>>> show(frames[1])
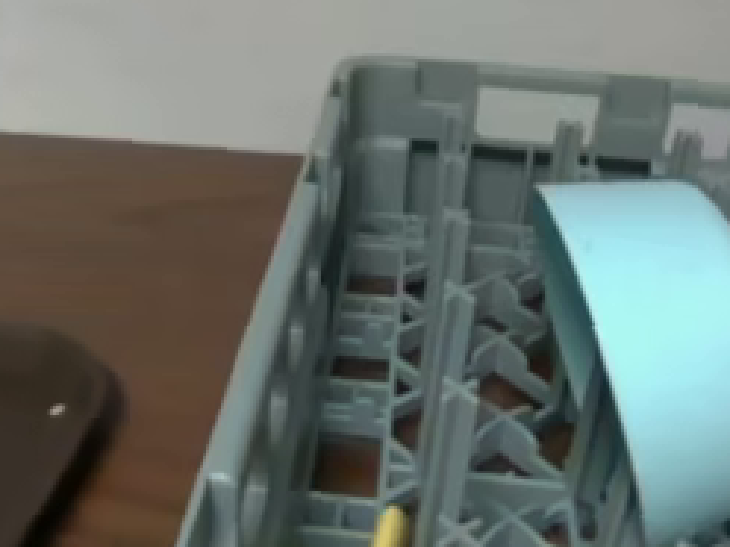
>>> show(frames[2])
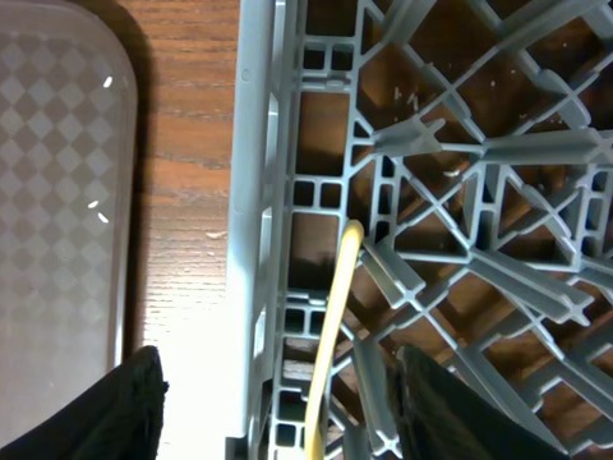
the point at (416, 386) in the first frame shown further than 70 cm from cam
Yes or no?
No
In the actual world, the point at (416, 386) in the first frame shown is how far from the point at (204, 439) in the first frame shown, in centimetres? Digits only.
8.8
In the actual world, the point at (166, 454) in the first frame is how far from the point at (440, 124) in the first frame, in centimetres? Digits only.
22.4
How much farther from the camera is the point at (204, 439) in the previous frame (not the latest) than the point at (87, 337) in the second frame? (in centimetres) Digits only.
13.5
